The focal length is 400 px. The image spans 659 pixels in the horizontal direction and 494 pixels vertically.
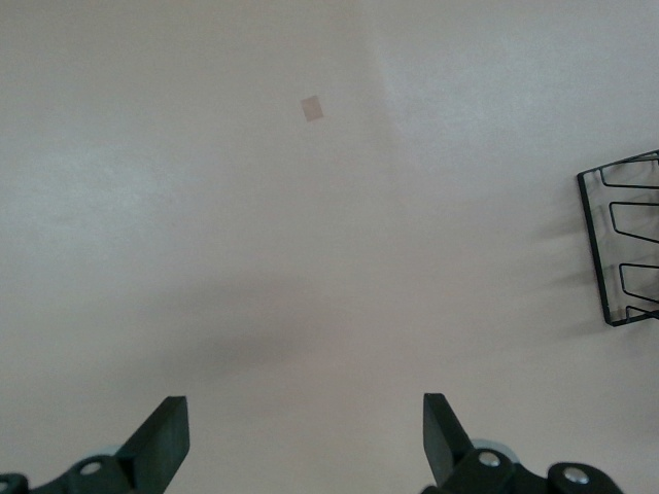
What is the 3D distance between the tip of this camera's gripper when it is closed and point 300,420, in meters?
0.483

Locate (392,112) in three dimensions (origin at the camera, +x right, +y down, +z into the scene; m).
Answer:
(0.080, -0.185, 0.531)

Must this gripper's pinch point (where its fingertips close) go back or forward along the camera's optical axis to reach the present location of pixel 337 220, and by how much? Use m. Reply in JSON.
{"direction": "forward", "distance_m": 0.392}

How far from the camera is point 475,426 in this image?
599mm

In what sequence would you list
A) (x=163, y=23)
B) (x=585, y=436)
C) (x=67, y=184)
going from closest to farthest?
(x=163, y=23) → (x=67, y=184) → (x=585, y=436)

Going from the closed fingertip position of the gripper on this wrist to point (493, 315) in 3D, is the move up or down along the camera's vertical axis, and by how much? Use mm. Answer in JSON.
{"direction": "down", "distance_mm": 30}

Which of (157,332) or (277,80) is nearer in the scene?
(277,80)

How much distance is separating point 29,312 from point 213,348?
280mm

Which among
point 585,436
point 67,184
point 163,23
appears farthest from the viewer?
point 585,436

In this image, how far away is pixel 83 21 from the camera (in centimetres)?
52.1

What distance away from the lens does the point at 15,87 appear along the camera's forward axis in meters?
0.537

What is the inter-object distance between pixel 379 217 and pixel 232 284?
230 mm

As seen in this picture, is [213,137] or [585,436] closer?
[213,137]

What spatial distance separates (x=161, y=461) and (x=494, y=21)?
592 millimetres

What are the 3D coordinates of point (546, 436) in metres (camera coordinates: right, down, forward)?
(0.324, 0.281, 0.599)

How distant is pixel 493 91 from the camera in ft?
1.718

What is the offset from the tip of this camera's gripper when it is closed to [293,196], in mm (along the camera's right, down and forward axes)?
(-43, -139, 388)

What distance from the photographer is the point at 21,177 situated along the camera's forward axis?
55.6 cm

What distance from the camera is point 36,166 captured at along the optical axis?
0.553 meters

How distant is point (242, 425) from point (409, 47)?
0.591 m

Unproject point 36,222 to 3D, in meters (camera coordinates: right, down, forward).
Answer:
(-0.424, -0.041, 0.566)

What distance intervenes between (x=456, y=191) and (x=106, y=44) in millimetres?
509

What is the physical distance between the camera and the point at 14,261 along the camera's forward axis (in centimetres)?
57.5

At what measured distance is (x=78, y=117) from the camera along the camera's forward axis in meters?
0.541

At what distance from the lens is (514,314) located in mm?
571

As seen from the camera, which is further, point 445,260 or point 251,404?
point 251,404

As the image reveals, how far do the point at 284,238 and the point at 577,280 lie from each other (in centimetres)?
41.8
